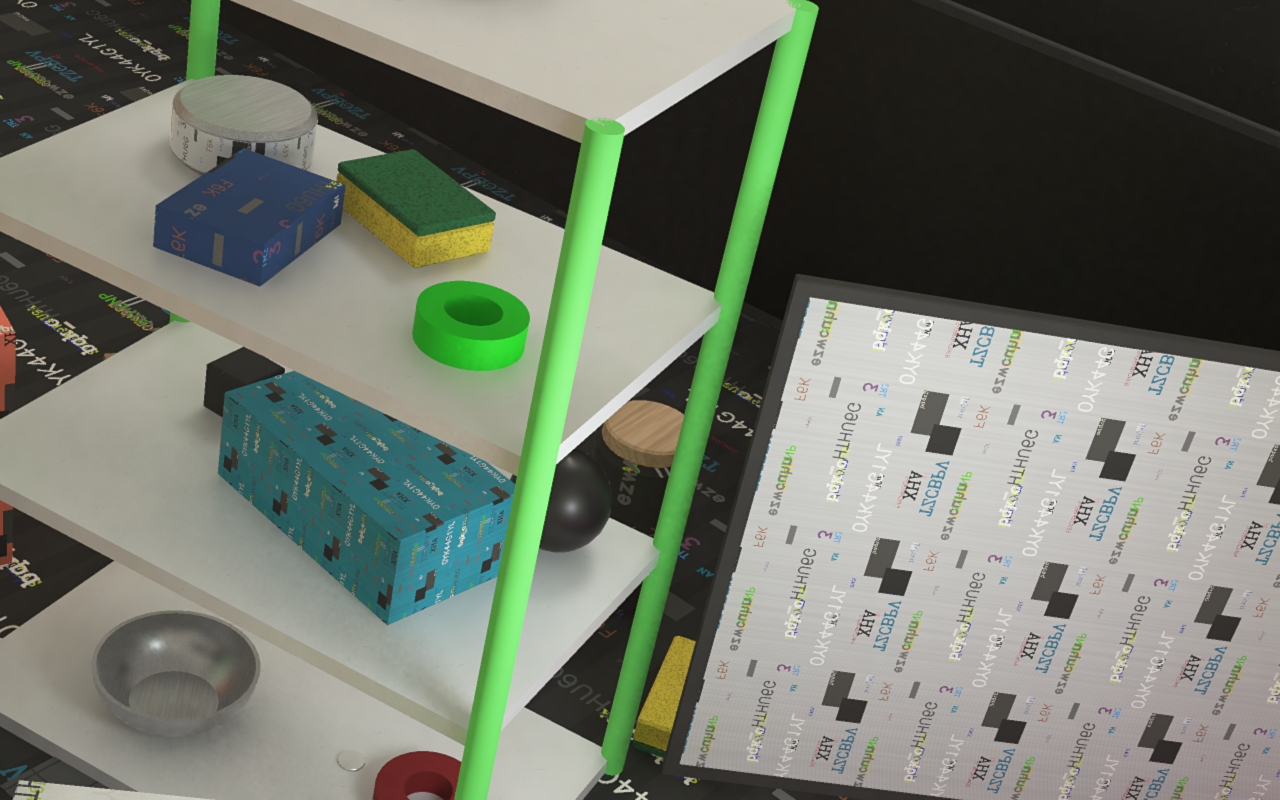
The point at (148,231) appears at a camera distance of 1.04 metres.
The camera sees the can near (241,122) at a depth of 1.09 metres.
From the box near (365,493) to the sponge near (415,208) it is 0.17 metres.
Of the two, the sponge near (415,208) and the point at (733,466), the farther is the point at (733,466).
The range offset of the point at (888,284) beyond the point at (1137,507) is 0.47 metres.
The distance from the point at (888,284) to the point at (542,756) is 0.52 metres.
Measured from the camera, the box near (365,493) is 1.08 metres away.
